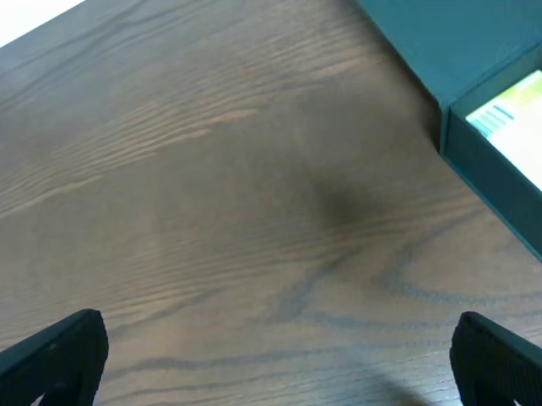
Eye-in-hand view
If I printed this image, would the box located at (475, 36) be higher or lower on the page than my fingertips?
Higher.
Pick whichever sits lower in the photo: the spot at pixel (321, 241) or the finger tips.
The finger tips.
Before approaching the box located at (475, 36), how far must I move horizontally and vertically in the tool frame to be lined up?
14.9 cm to the right, 5.7 cm up.
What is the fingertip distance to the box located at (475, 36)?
Approximately 28.4 cm.
